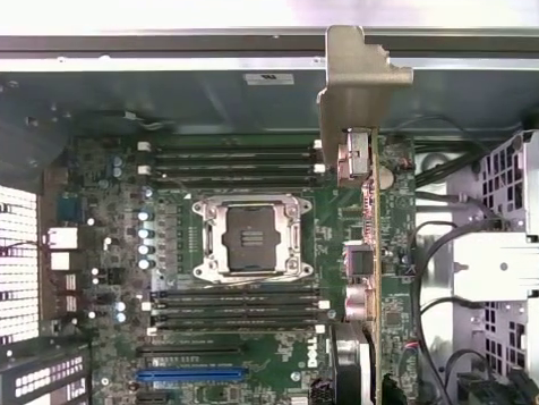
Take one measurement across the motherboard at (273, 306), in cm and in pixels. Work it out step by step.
Real size ≈ 29.8 cm
Edge pixels: (57, 315), (409, 301)
Apparent size = √((409 − 57)² + (315 − 301)²) = 352 px
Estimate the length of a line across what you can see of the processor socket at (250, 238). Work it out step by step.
Real size ≈ 8.4 cm
Edge pixels: (203, 239), (301, 238)
Apparent size = √((301 − 203)² + (239 − 238)²) = 98 px
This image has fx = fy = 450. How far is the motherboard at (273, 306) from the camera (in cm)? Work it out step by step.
Distance from the camera = focal length × real size / apparent size = 450 × 29.8 / 352 = 38.1 cm
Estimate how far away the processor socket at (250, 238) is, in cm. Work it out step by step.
Distance from the camera = focal length × real size / apparent size = 450 × 8.4 / 98 = 38.6 cm
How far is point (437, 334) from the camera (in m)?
0.406
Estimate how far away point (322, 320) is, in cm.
38.8
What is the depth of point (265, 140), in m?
0.387
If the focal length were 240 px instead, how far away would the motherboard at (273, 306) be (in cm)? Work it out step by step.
Distance from the camera = focal length × real size / apparent size = 240 × 29.8 / 352 = 20.3 cm
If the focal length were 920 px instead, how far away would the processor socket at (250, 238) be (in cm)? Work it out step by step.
Distance from the camera = focal length × real size / apparent size = 920 × 8.4 / 98 = 78.9 cm
